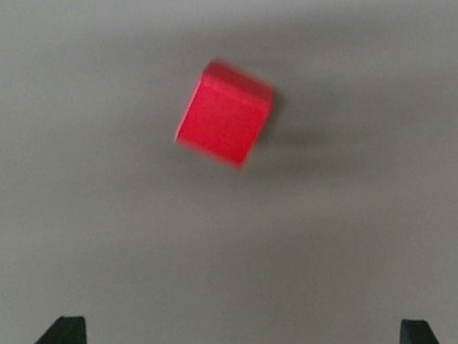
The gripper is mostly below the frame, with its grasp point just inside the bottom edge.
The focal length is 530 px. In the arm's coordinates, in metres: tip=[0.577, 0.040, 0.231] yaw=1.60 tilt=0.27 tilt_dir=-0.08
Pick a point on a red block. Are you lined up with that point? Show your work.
Red block: pixel (229, 104)
Going straight down, the gripper lands at: (272, 101)
Gap right in the picture ~ -0.026 m
Gap up in the picture ~ 0.014 m
Picture right, in the arm's axes = (cos(yaw), sin(yaw)) = (cos(1.60), sin(1.60)) = (-0.029, 1.000)
Picture up, in the arm's axes = (-sin(yaw), cos(yaw)) = (-1.000, -0.029)
Move = gap right * picture right + gap up * picture up = -0.026 * (-0.029, 1.000) + 0.014 * (-1.000, -0.029) = (-0.013, -0.026) m
Target = tip + move = (0.577, 0.040) + (-0.013, -0.026) = (0.564, 0.014) m
Distance to move = sqrt((-0.013)**2 + (-0.026)**2) = 0.029 m
Lined up (within 0.02 m)? 0.029 >= 0.02, so no
